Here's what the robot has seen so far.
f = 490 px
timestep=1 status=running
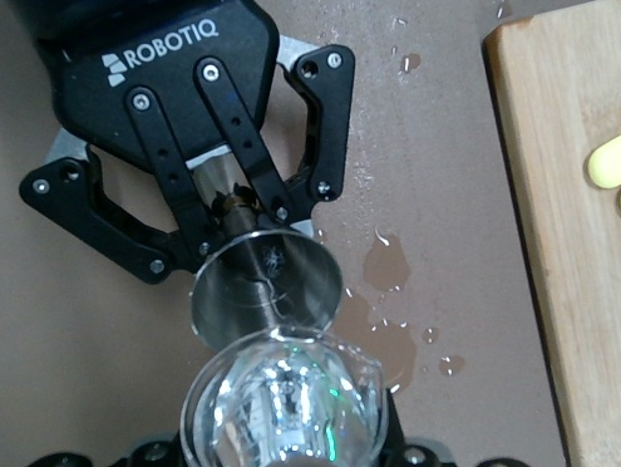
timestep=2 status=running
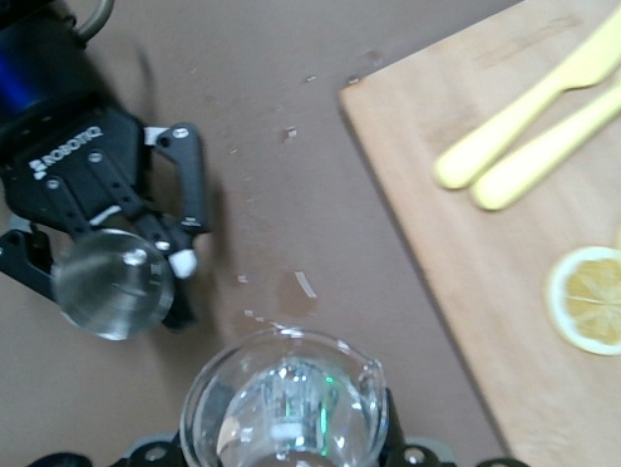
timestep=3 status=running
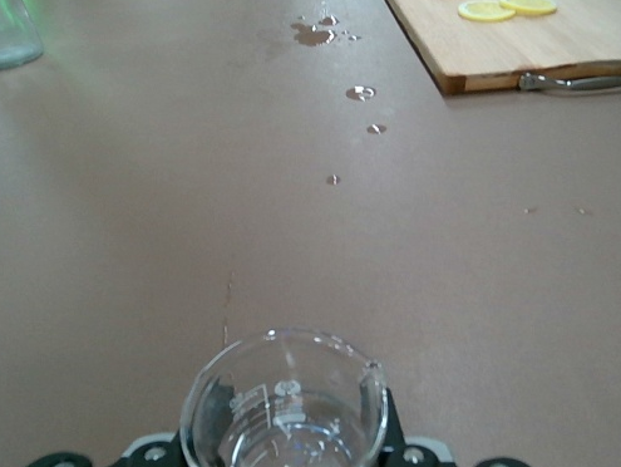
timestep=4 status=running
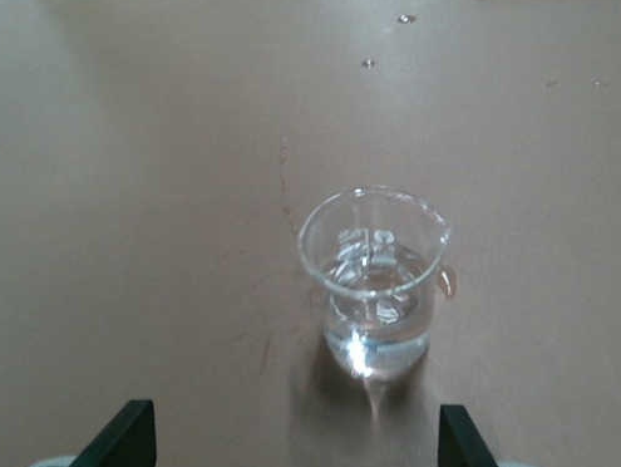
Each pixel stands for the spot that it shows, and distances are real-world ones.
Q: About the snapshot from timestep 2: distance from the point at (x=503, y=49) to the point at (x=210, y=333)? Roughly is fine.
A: 255 mm
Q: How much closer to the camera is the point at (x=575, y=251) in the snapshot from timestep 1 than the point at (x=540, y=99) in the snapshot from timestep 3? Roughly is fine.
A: 129 mm
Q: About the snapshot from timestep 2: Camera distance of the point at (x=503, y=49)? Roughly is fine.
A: 292 mm
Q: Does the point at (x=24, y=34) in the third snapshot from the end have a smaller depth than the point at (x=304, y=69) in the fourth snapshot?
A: Yep
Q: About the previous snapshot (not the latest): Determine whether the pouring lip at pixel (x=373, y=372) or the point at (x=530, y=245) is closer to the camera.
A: The pouring lip at pixel (x=373, y=372)
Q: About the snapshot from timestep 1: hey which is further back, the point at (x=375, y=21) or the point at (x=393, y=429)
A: The point at (x=375, y=21)
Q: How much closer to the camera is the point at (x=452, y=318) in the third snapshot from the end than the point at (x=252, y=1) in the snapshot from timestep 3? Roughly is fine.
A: 384 mm
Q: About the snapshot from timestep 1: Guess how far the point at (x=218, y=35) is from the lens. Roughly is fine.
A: 167 mm
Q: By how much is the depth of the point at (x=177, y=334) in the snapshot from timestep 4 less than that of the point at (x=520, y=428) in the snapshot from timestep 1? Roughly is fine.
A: 60 mm
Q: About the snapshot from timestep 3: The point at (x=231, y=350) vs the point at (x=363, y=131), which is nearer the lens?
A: The point at (x=231, y=350)
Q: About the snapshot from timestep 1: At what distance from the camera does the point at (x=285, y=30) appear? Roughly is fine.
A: 246 mm
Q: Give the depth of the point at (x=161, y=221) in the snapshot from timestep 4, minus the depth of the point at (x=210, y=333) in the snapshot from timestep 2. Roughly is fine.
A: -52 mm
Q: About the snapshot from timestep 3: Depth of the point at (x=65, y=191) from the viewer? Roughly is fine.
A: 336 mm
